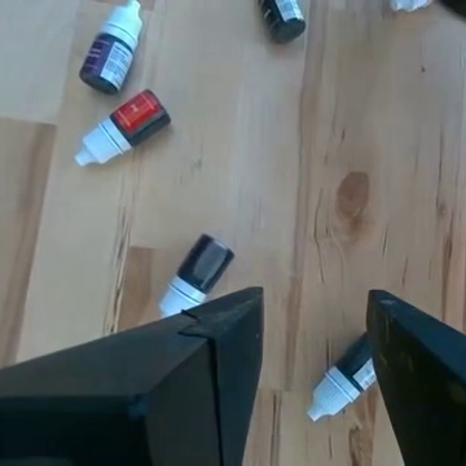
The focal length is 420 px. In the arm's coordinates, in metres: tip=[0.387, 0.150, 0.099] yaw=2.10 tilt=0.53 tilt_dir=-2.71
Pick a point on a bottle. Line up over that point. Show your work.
Bottle: at (105, 70)
Where the gripper would land: (292, 304)
Offset right in the image: about -0.090 m
Offset up in the image: about 0.108 m
Image right, in the arm's axes = (cos(yaw), sin(yaw)) = (cos(2.10), sin(2.10)) = (-0.505, 0.863)
Image up, in the arm's axes = (-sin(yaw), cos(yaw)) = (-0.863, -0.505)
Move = offset right * image right + offset up * image up = -0.090 * (-0.505, 0.863) + 0.108 * (-0.863, -0.505) = (-0.048, -0.132) m
New position = tip + move = (0.387, 0.150) + (-0.048, -0.132) = (0.339, 0.018) m
Distance to move = sqrt((-0.048)^2 + (-0.132)^2) = 0.140 m
Already lined up (within 0.02 m)? 0.140 >= 0.02, so no
